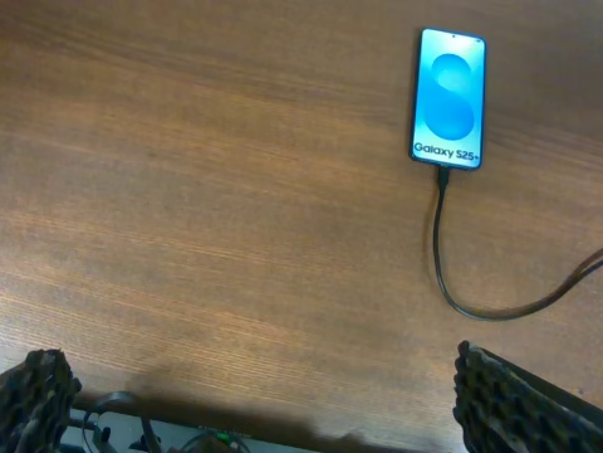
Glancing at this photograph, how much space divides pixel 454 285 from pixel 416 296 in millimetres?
41

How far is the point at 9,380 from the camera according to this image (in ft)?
0.230

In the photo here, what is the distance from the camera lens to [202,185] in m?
0.386

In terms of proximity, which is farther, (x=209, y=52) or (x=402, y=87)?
(x=402, y=87)

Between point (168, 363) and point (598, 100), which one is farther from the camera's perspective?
point (598, 100)

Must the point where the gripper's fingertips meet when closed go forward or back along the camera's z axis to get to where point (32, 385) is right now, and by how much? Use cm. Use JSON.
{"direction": "back", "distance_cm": 1.9}

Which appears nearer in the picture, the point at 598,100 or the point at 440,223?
the point at 440,223

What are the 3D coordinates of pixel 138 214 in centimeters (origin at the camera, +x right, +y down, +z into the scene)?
(-15.2, -1.1, 37.0)

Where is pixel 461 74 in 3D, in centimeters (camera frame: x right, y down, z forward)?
(17.2, -16.4, 45.4)

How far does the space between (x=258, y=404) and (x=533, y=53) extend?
19.06 inches

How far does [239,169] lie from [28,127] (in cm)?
20.6

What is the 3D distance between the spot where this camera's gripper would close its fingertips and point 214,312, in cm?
28.2

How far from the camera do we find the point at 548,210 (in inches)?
17.55

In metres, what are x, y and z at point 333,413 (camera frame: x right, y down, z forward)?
(0.028, 0.166, 0.365)

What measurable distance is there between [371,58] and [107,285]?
35.5 centimetres

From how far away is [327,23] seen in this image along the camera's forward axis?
0.448 meters

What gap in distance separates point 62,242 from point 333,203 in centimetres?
25.6

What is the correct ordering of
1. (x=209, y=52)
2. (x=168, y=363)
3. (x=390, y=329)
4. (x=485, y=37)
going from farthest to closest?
(x=485, y=37), (x=209, y=52), (x=390, y=329), (x=168, y=363)

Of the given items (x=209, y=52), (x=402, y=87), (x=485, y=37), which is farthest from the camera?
(x=485, y=37)

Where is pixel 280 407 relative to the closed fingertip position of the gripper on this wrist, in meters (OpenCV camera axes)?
(-0.010, 0.125, 0.263)

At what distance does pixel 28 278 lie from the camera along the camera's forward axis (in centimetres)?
34.1

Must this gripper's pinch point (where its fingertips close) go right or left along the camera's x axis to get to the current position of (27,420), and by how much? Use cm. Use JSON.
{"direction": "left", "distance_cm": 4.5}

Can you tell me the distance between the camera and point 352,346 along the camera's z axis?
0.380m

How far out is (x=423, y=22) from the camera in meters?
0.470

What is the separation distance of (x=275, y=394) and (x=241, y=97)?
287mm

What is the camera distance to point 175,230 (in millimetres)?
373

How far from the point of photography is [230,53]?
0.421 metres
